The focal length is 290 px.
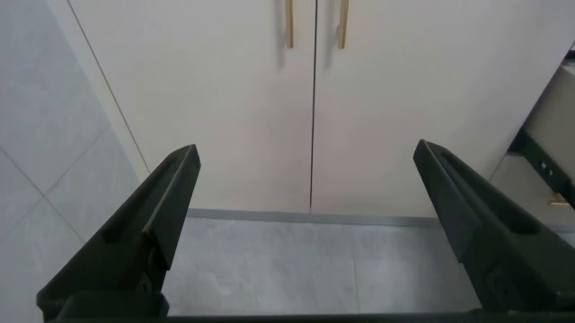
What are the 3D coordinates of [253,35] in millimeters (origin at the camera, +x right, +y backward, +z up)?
(-51, -472, 212)

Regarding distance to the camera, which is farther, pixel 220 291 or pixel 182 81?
pixel 220 291

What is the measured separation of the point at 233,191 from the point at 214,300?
0.274 m

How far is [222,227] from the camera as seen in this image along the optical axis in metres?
0.899

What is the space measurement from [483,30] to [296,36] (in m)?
0.291

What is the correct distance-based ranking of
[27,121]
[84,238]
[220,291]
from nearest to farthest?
1. [27,121]
2. [84,238]
3. [220,291]

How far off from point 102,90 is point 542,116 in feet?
2.722

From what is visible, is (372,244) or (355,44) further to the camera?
(372,244)

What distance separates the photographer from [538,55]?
46.2 cm

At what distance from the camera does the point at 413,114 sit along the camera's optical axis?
0.554 m

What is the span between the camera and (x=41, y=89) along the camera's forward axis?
1.526ft

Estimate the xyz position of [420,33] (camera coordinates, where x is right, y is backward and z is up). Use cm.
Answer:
(21.3, -45.2, 20.7)

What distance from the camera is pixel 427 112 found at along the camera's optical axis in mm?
549

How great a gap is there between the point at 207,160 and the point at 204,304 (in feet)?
1.173

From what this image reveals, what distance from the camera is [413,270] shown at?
30.35 inches

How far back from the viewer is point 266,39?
475 millimetres

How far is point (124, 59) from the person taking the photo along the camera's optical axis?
0.515 m

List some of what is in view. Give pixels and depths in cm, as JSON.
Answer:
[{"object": "grey tiled floor", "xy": [305, 260], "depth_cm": 80.7}]
